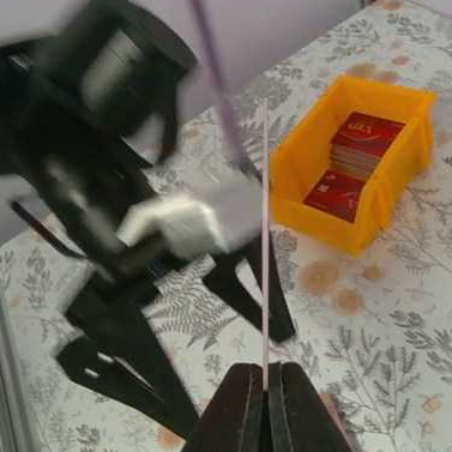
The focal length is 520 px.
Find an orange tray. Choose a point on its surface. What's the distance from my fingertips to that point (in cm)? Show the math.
Where the fingertips would meet: pixel (272, 389), depth ≈ 9.5 cm
Orange tray: pixel (399, 104), depth ≈ 54.7 cm
Forward = object depth − fingertip depth = 54.7 − 9.5 = 45.2 cm
Right of the fingertips ≈ 14.4 cm
Down from the fingertips ≈ -14.1 cm
Distance = √(forward² + right² + down²) = √(45.2² + 14.4² + (-14.1)²) = 49.5 cm
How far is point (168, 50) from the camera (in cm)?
27.2
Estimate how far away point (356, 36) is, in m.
0.762
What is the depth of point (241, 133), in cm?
70.3
